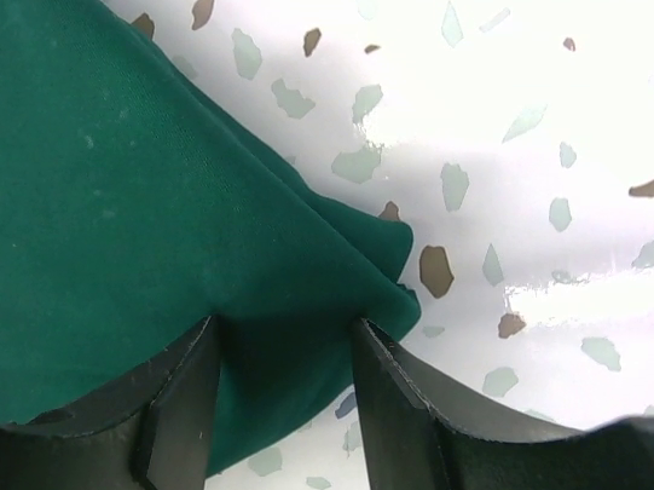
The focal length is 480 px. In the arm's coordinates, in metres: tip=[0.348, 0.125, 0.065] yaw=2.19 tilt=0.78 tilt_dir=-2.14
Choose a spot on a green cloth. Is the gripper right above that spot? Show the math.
Green cloth: pixel (85, 209)
Spot straight below the gripper: (299, 318)
Offset right in the image ≈ -0.079 m
Offset up in the image ≈ 0.036 m
Image right, in the arm's axes = (cos(yaw), sin(yaw)) = (cos(2.19), sin(2.19)) = (-0.580, 0.814)
Image up, in the arm's axes = (-sin(yaw), cos(yaw)) = (-0.814, -0.580)
Move = offset right × image right + offset up × image up = -0.079 × (-0.580, 0.814) + 0.036 × (-0.814, -0.580) = (0.017, -0.085) m
Goal = tip + move = (0.348, 0.125) + (0.017, -0.085) = (0.365, 0.040) m
Length of the move = √(0.017² + (-0.085)²) = 0.087 m
Lined up (within 0.02 m)? 0.087 ≥ 0.02, so no
